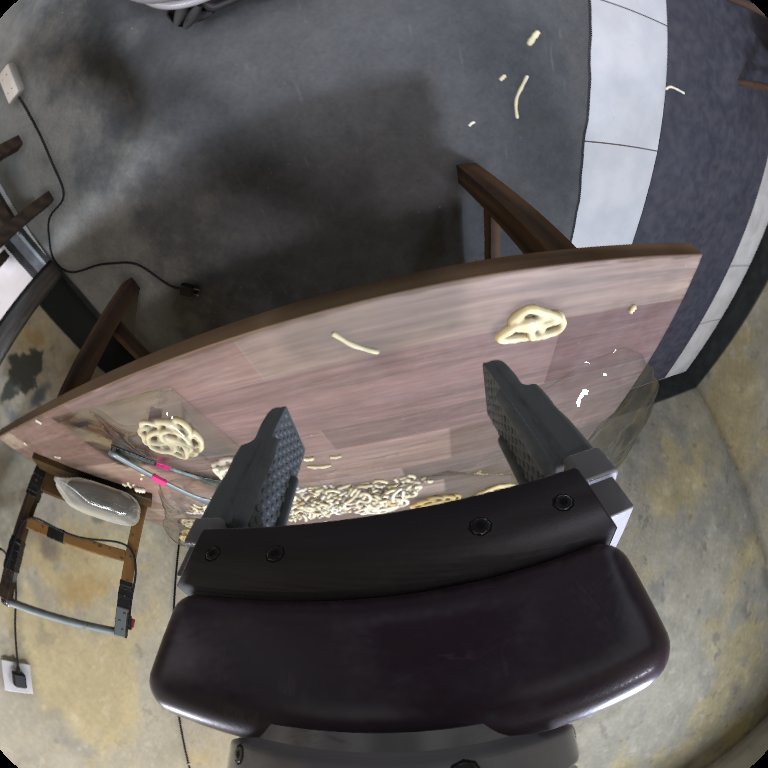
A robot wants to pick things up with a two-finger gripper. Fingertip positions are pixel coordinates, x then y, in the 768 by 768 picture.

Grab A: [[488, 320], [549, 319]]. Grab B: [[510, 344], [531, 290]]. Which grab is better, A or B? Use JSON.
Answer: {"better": "B", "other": "finger_hits_object"}

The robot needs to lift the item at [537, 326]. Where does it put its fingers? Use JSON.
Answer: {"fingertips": [[520, 344], [544, 290]]}

